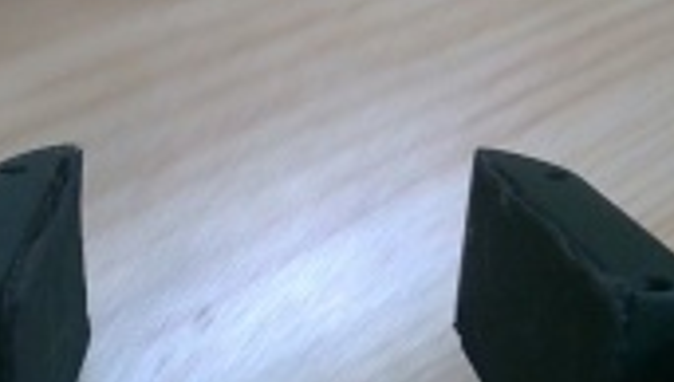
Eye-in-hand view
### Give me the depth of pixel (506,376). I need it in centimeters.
Approximately 9.6 cm

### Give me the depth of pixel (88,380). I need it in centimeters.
Approximately 11.1 cm

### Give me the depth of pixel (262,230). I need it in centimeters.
Approximately 13.3 cm

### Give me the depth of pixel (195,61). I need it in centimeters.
Approximately 14.8 cm

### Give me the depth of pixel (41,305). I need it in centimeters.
Approximately 7.9 cm

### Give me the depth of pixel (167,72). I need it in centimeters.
Approximately 14.5 cm

